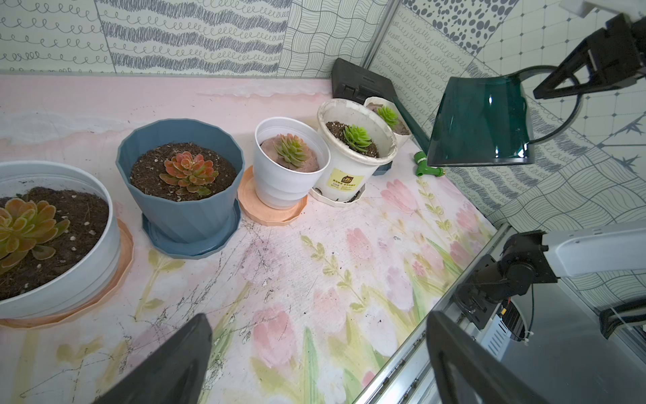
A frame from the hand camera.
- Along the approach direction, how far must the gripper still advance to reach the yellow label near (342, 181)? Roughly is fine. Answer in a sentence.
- Moving straight along its axis, the tool tip reaches the level of the yellow label near (342, 181) after 14 in.
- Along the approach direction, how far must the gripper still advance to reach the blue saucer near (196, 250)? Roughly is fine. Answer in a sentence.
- Moving straight along its axis, the tool tip reaches the level of the blue saucer near (196, 250) after 8 in.
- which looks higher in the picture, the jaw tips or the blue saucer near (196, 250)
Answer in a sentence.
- In the picture, the blue saucer near (196, 250) appears higher than the jaw tips.
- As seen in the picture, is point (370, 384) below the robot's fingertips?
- Yes.
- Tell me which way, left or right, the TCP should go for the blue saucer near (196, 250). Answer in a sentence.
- To grasp the blue saucer near (196, 250), the jaws have to slide left.
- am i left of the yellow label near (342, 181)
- yes
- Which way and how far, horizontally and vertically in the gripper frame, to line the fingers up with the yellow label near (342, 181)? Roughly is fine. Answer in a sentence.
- The sideways and vertical offset from the gripper's axis to the yellow label near (342, 181) is 2 in to the right and 3 in down.
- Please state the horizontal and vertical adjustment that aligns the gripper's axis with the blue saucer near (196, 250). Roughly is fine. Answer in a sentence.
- Aligning the claw with the blue saucer near (196, 250) in gripper coordinates takes 7 in to the left and 5 in down.
